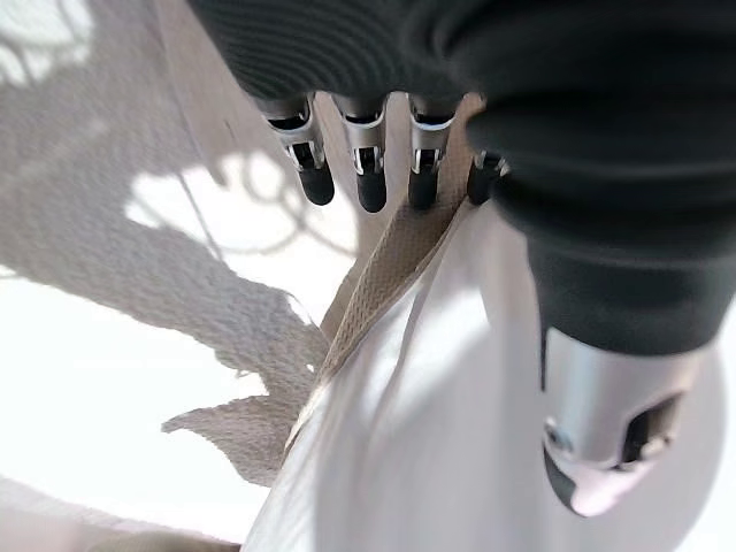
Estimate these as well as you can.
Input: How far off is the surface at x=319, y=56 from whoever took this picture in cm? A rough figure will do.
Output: 7 cm
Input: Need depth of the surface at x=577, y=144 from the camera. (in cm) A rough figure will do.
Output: 5 cm
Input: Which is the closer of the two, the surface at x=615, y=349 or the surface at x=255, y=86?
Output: the surface at x=615, y=349
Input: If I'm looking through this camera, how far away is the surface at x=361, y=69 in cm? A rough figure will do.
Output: 7 cm
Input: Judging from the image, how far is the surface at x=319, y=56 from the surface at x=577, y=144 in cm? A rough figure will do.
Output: 5 cm
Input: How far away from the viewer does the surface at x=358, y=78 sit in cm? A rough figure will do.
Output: 7 cm
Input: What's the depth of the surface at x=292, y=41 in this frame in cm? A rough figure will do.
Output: 7 cm
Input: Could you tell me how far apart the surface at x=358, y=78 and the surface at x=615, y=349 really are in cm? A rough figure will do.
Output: 7 cm
